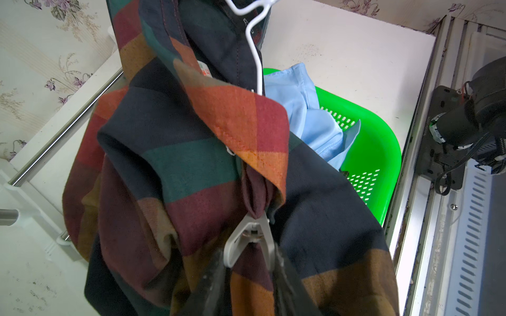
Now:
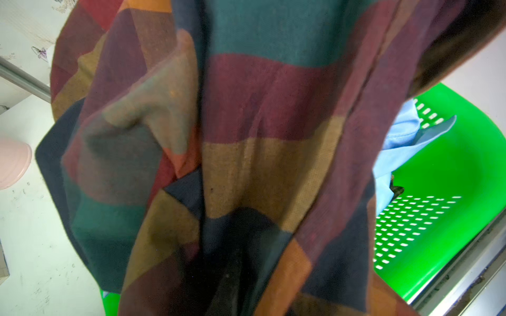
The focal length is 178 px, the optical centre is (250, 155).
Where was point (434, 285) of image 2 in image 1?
[386, 224]
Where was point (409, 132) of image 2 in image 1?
[338, 139]
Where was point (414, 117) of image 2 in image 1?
[338, 131]
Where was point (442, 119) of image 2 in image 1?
[354, 121]
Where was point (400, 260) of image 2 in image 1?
hidden
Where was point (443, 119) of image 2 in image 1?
[354, 122]
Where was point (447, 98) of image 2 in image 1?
[351, 108]
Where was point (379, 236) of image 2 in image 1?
hidden
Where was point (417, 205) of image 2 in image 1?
[359, 181]
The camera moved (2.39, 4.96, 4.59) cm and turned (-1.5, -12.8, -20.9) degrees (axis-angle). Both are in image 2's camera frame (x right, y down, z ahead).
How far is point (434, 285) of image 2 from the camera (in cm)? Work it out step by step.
Same point in image 1: (386, 224)
Lens distortion: small, but non-square pixels can throw off triangulation
Depth: about 21.1 cm
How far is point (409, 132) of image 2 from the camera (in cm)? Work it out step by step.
Same point in image 1: (338, 139)
Lens distortion: small
Corrected for the turn = (338, 139) rotated by (1.5, 12.8, 20.9) degrees = (395, 177)
Disparity in y = 177 - 132 = 45 px
Pixels from centre = 177 - 155 = 22 px
Depth = (focal length * move down - pixels from centre * move ahead) / disparity = (178 * 4.96 - 22 * 4.59) / 45 = (882.88 - 100.98) / 45 = 781.9 / 45 = 17.4 cm
